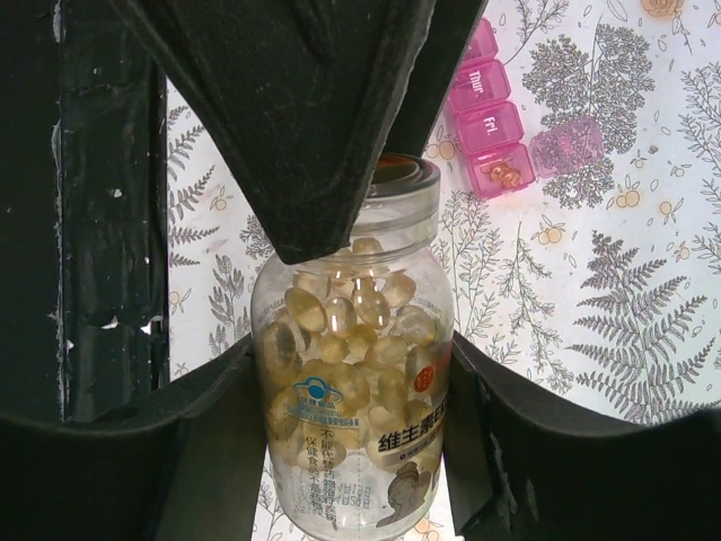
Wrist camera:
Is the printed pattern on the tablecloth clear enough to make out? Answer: Yes, it's clear
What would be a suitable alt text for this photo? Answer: A black gripper holds a clear jar of yellow softgel capsules above a plant-patterned tablecloth.
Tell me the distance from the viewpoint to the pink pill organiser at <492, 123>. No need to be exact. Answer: 11 in
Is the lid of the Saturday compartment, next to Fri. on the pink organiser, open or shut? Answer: Open
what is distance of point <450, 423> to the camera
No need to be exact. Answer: 5 in
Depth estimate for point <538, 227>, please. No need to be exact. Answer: 12 in
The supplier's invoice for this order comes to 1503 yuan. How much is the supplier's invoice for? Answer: 1503 yuan
